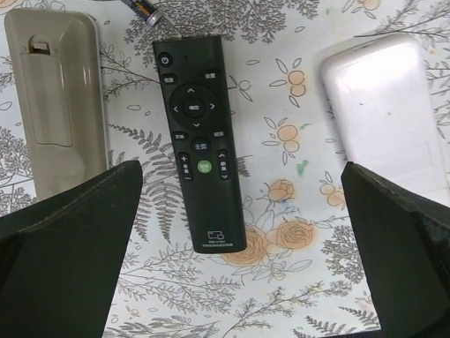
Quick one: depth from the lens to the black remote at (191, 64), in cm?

Somewhere near 19.5 centimetres.

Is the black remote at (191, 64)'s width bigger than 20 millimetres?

Yes.

